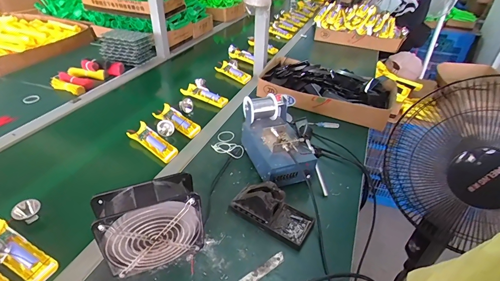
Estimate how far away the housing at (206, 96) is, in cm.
93.9
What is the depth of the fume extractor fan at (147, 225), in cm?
46.4
